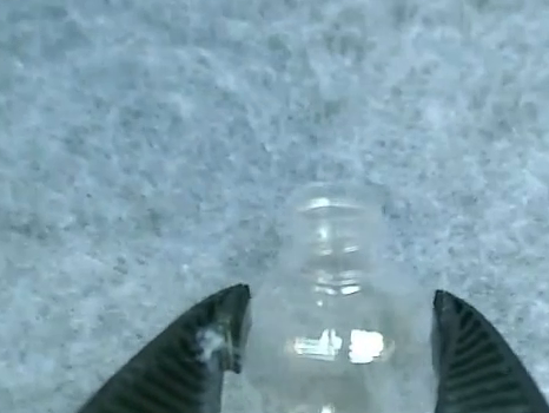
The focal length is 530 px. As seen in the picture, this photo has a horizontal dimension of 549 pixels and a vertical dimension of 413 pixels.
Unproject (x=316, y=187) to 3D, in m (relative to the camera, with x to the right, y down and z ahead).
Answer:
(0.009, -0.004, 0.117)

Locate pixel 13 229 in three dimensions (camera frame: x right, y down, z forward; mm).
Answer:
(-60, 5, 129)

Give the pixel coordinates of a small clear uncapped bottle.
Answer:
(330, 358)

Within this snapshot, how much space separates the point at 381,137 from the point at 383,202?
0.049 feet

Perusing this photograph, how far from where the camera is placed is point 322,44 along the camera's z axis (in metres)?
0.105

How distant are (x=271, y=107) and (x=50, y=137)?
4.8 cm

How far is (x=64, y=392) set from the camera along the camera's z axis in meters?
0.148

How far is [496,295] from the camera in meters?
0.123

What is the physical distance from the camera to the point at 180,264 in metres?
0.128

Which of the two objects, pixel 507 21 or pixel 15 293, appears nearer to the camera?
pixel 507 21

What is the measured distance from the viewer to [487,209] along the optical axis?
0.115 metres

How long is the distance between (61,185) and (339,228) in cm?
6.3

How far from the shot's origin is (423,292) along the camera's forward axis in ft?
0.401

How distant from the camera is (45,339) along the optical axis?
5.56 inches

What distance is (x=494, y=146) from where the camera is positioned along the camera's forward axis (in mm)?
109

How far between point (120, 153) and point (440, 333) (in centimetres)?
7.7

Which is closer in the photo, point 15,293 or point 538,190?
point 538,190
